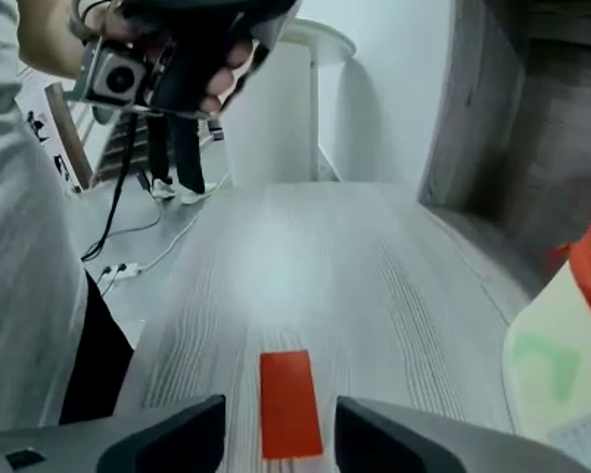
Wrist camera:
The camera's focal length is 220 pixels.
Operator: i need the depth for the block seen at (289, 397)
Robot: 10.0 cm
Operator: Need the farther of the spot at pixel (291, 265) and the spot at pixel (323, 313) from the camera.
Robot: The spot at pixel (291, 265)
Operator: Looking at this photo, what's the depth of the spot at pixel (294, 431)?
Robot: 8.5 cm
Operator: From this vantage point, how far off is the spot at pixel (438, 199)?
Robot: 31.7 cm
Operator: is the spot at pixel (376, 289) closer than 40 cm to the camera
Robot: Yes
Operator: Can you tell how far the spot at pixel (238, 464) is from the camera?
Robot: 7.6 cm
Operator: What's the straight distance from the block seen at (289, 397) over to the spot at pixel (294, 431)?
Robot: 1.9 cm
